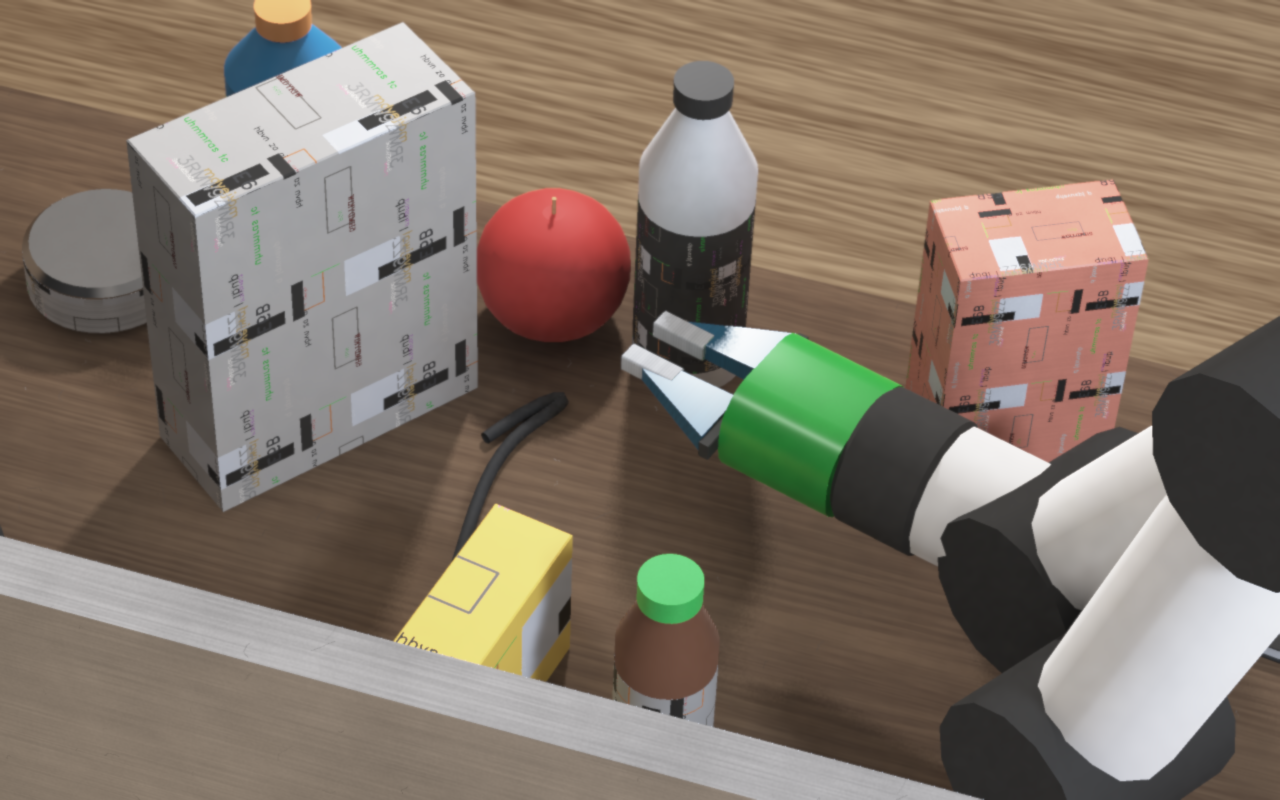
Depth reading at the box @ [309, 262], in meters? 1.56 m.
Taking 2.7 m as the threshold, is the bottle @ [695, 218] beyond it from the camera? No.
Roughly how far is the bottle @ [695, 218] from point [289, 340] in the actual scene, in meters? 0.21 m.
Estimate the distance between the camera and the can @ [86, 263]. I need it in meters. 1.71 m.
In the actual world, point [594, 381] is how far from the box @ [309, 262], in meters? 0.21 m.
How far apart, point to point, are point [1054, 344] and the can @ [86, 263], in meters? 0.52 m.
